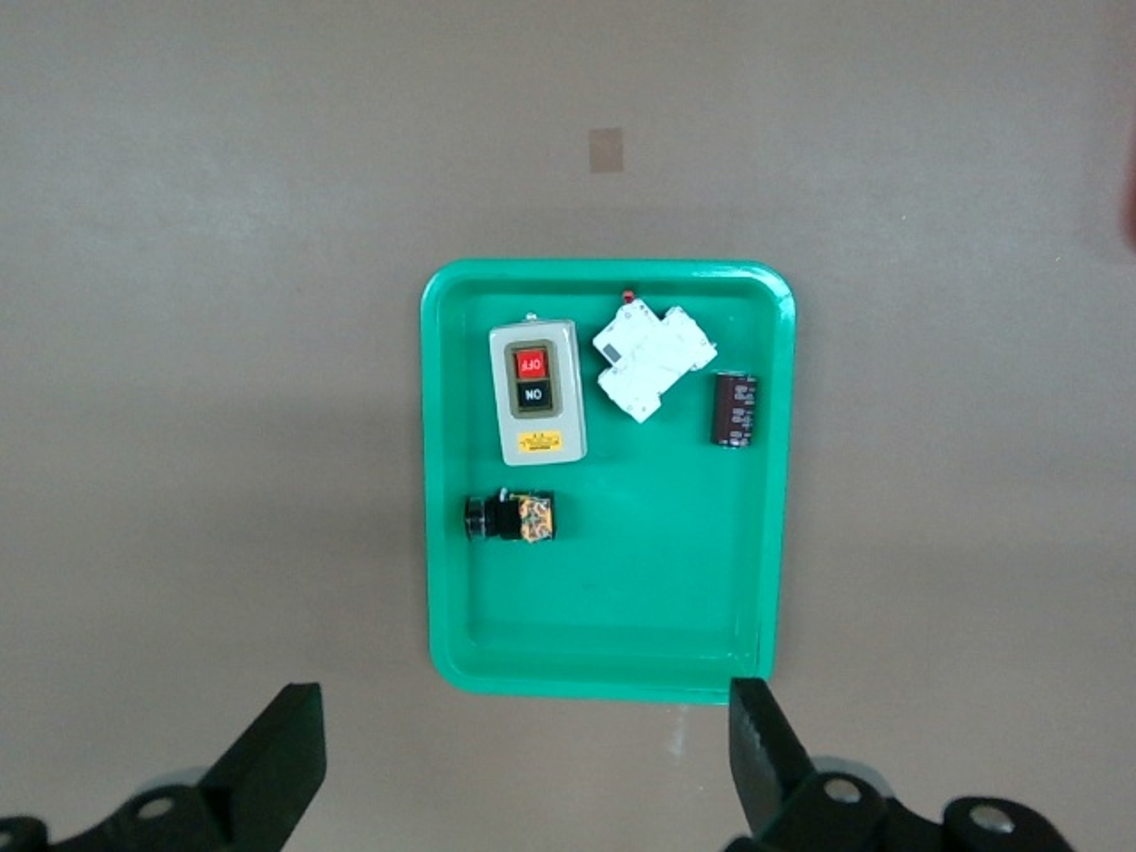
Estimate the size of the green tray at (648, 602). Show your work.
Actual size ≈ 33.2 cm
Edge pixels: (604, 697), (608, 261)
Size in the image = √((608 - 604)² + (697 - 261)²) = 436 px
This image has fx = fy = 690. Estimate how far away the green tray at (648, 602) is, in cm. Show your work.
Depth = focal length × actual size / size in the image = 690 × 33.2 / 436 = 52.5 cm
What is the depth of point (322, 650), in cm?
57.5
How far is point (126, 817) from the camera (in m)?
0.102
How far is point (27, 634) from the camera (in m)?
0.594
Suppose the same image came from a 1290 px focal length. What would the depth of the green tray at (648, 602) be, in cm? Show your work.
Depth = focal length × actual size / size in the image = 1290 × 33.2 / 436 = 98.2 cm
